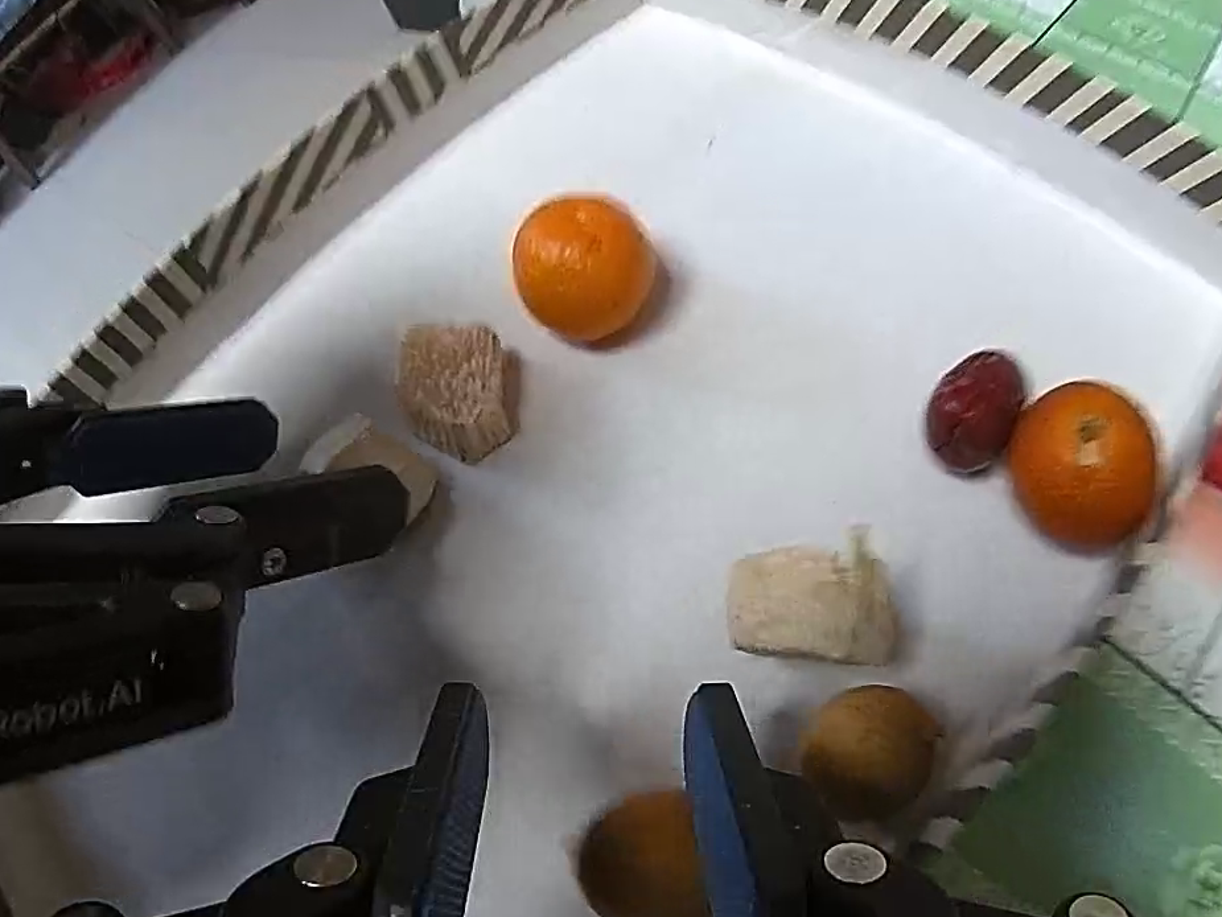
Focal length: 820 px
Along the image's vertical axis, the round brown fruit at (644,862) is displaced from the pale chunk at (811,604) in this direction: down.
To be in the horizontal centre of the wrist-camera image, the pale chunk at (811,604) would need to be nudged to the left.
